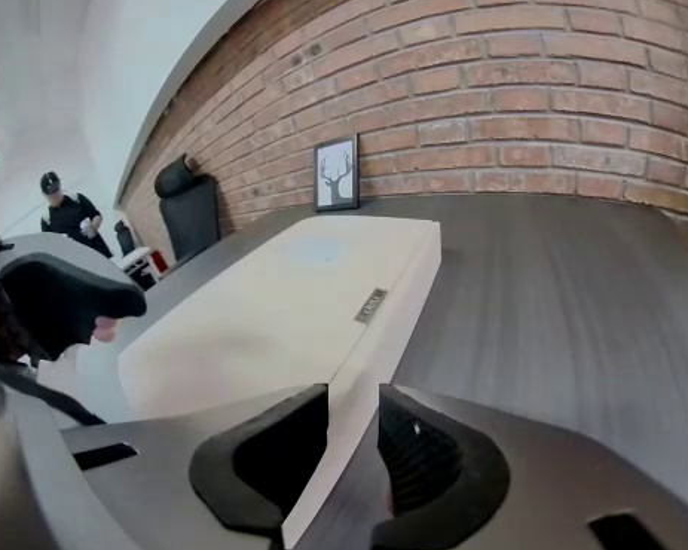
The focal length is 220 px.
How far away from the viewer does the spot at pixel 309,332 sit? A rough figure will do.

14 centimetres.

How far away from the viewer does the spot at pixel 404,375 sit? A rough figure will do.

17 centimetres.

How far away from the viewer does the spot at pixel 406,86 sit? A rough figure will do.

42 centimetres.

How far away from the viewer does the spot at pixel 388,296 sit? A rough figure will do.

15 centimetres.

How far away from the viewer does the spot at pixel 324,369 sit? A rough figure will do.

12 centimetres.

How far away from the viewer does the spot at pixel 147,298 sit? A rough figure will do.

49 centimetres.

